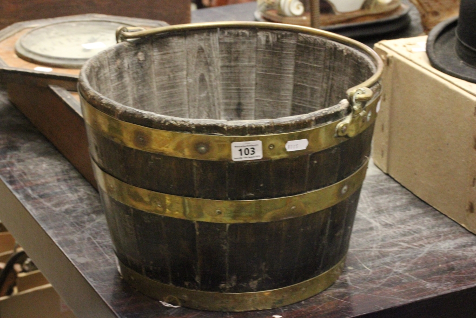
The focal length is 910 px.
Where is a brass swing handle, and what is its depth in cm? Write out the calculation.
Position in the image: (352, 93)
Edges: (121, 26), (376, 97)
Size in pixels = sqrt((376 - 121)^2 + (97 - 26)^2) = 265 px
Actual size ≈ 30.9 cm
Distance from the camera = focal length * actual size / size in pixels = 910 * 30.9 / 265 = 106.1 cm
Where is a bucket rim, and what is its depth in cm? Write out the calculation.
Position in the image: (230, 124)
Edges: (80, 95), (380, 85)
Size in pixels = sqrt((380 - 80)^2 + (95 - 85)^2) = 300 px
Actual size ≈ 34.1 cm
Distance from the camera = focal length * actual size / size in pixels = 910 * 34.1 / 300 = 103.4 cm
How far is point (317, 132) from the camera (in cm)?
103.3
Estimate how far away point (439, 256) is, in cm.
128.9
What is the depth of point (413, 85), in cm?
140.0
